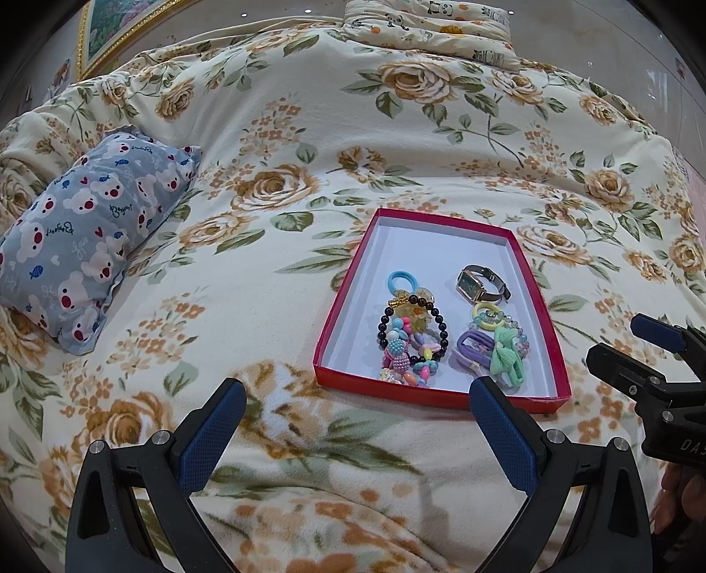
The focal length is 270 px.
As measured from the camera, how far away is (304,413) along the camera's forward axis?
198 millimetres

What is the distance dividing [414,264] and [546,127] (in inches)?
22.07

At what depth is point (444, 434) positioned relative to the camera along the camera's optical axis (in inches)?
7.04

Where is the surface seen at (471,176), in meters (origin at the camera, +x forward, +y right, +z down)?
(0.526, 0.255, -0.283)

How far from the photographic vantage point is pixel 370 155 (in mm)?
510

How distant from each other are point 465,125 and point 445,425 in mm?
591

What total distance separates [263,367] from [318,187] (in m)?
0.41

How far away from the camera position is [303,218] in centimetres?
45.7

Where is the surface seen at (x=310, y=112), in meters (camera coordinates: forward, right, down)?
(0.466, -0.100, -0.401)

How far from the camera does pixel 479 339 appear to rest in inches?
8.74

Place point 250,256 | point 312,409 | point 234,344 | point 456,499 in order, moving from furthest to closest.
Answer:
1. point 250,256
2. point 234,344
3. point 312,409
4. point 456,499

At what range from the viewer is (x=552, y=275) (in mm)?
313

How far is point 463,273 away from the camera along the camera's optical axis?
287 mm

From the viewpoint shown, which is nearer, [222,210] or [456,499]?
[456,499]

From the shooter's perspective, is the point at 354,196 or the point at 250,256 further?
the point at 354,196

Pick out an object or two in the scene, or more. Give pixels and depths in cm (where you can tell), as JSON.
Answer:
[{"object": "black bead bracelet", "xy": [412, 326]}, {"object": "shallow red box", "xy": [344, 303], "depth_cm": 26.7}, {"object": "wristwatch", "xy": [480, 284], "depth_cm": 27.0}, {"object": "blue hair ring", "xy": [400, 280]}, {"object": "clear bead string", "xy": [487, 318]}, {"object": "folded panda-print quilt", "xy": [428, 26]}]

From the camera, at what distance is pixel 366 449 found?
182mm

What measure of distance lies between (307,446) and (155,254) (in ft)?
1.59
